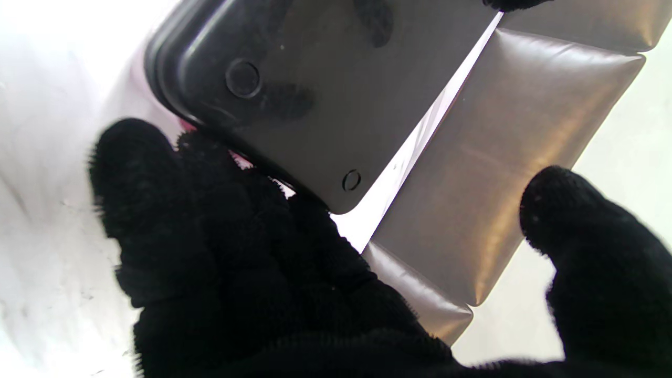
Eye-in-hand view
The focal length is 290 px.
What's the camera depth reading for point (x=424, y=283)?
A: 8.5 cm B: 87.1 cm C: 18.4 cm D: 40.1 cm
D: 40.1 cm
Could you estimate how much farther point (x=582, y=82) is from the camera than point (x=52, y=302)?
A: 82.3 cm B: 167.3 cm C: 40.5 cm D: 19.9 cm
D: 19.9 cm
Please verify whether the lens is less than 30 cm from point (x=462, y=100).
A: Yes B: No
B: No
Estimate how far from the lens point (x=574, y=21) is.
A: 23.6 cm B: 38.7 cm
B: 38.7 cm
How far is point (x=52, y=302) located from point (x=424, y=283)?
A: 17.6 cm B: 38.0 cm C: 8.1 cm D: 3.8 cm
B: 38.0 cm
